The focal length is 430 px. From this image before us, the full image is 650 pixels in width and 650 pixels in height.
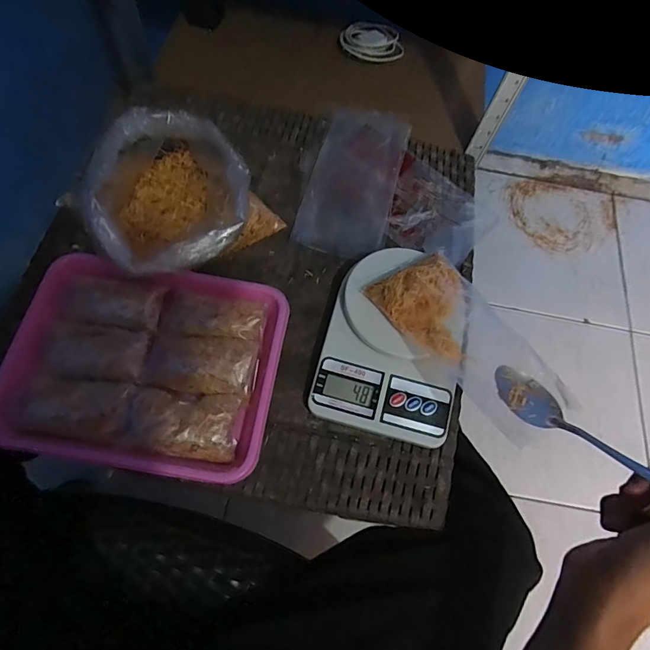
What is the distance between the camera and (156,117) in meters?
0.398

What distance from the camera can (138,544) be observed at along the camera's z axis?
456 mm

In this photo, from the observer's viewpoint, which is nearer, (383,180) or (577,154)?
(383,180)

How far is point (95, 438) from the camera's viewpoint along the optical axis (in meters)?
0.346

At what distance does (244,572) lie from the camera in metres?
0.455

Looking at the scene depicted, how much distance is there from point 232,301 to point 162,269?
6.7 cm

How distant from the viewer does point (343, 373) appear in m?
0.397

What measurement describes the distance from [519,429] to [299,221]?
627 millimetres

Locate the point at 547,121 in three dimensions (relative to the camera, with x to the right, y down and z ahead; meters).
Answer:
(0.535, -0.490, 1.039)

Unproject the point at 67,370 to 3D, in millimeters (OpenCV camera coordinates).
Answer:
(-219, 39, 367)

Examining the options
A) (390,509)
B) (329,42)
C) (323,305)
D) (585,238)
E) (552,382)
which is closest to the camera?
(390,509)

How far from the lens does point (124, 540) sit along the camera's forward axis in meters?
0.453

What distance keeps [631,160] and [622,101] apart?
0.185 metres

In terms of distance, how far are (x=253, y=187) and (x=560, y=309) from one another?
776 mm

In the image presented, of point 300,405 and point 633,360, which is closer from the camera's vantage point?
point 300,405

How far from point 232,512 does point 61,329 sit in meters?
0.495

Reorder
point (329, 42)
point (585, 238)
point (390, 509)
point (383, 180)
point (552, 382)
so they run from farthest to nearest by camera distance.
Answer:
point (585, 238), point (552, 382), point (329, 42), point (383, 180), point (390, 509)

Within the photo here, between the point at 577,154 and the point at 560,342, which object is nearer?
the point at 560,342

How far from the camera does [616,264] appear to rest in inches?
40.70

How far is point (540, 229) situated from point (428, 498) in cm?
88.3

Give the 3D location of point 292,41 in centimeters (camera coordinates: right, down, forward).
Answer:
(-6.1, -52.5, 79.7)

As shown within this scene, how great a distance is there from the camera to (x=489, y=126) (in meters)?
0.678

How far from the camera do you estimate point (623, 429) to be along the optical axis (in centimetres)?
86.7
